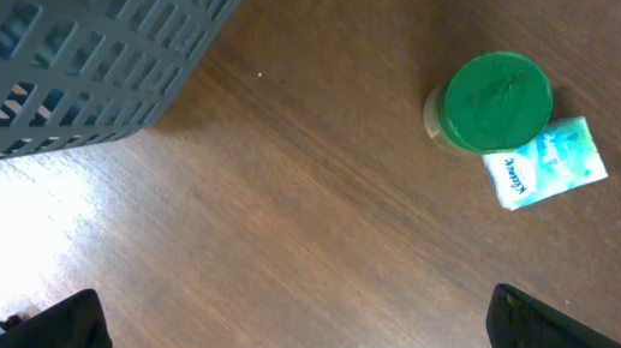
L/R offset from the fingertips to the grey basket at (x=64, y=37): 11 cm to the left
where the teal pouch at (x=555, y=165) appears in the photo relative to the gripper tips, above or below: above
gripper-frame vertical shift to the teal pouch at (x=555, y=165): 5 cm down
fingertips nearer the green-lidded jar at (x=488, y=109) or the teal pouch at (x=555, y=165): the green-lidded jar
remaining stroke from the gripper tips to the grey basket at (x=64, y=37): 12 cm
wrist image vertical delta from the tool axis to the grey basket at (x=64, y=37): 5 cm up
